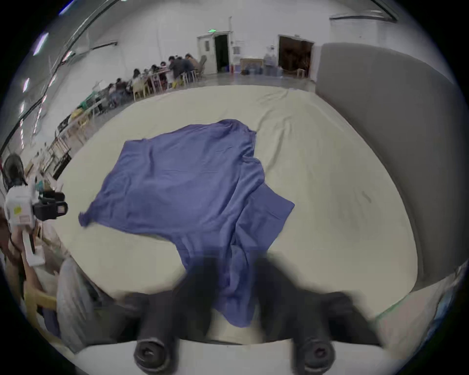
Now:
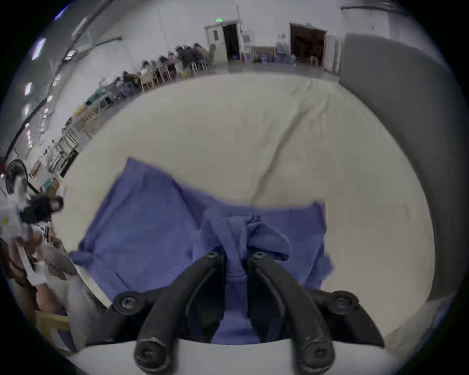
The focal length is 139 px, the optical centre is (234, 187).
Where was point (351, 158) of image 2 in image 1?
[302, 155]
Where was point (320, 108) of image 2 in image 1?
[284, 117]
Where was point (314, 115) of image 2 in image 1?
[276, 123]
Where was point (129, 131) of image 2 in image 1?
[123, 137]
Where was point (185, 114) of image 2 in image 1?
[170, 125]
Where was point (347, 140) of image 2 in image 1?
[302, 141]
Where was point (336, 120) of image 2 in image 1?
[296, 126]
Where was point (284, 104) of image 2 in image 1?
[252, 115]
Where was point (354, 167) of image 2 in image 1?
[303, 162]
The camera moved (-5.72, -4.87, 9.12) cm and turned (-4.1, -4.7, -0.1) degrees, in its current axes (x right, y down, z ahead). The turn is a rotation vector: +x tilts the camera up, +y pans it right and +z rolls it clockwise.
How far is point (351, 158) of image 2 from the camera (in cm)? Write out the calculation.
In image 1: (302, 155)
Lens distortion: too large to triangulate
Depth ≈ 25.5 cm
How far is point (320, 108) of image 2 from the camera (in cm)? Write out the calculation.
In image 1: (284, 117)
Lens distortion: too large to triangulate
Depth ≈ 39.0 cm
